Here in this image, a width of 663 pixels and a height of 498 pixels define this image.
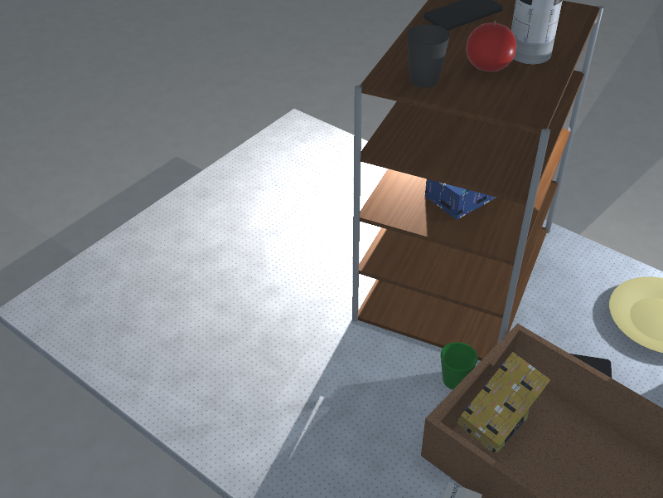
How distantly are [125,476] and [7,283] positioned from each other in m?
1.030

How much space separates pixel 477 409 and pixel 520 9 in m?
0.704

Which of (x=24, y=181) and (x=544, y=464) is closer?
(x=544, y=464)

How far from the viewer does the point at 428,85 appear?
1311 millimetres

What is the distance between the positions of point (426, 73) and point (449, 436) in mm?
621

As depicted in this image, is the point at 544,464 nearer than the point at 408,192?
Yes

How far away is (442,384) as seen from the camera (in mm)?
1586

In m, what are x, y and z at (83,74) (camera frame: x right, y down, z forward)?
(-1.307, -0.919, 4.114)

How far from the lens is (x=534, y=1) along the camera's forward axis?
1.291 m

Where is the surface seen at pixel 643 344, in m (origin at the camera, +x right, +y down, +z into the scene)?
(0.652, 0.198, 1.632)

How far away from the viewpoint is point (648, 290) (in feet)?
5.766

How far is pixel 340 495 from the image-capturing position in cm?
140.9

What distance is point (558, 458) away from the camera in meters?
1.456

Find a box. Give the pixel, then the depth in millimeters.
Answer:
(503, 402), 1430 millimeters

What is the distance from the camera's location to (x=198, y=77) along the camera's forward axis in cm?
407.7

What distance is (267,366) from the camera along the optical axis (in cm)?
162.5

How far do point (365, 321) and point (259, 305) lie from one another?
242mm

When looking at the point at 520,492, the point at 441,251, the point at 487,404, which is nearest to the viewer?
the point at 520,492
